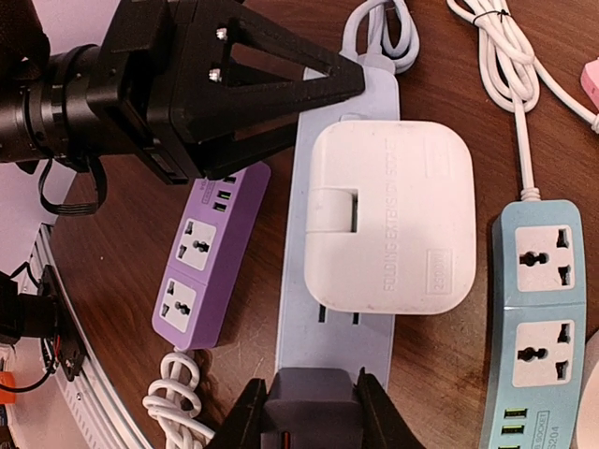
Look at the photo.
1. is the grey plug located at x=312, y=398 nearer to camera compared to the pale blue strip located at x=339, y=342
yes
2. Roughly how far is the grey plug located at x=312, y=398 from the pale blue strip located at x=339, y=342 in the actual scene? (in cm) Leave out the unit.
3.2
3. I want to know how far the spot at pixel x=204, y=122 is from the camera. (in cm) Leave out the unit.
10.6
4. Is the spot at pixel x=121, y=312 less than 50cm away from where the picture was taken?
yes
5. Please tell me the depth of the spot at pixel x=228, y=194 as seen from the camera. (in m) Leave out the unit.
0.230
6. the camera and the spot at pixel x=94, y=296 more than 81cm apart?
no
